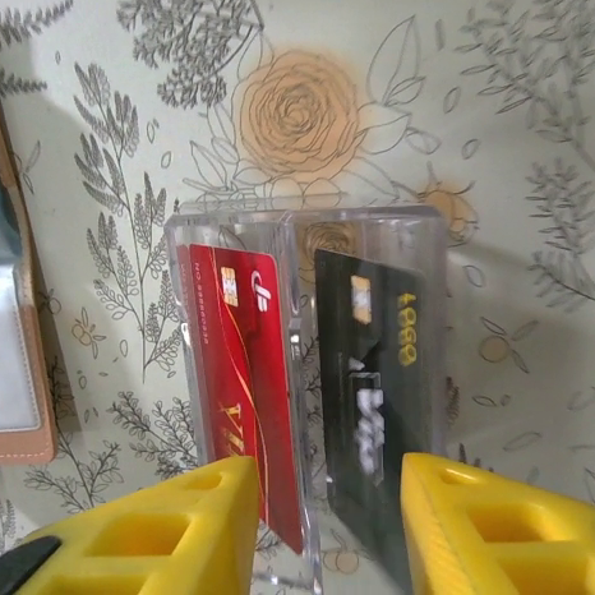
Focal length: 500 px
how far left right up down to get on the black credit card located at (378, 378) Right 12 mm, up 0 mm.
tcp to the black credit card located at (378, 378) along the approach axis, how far 32 mm.
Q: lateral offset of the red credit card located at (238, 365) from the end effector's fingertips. Left 26 mm.
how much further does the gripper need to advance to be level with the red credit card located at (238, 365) 55 mm.
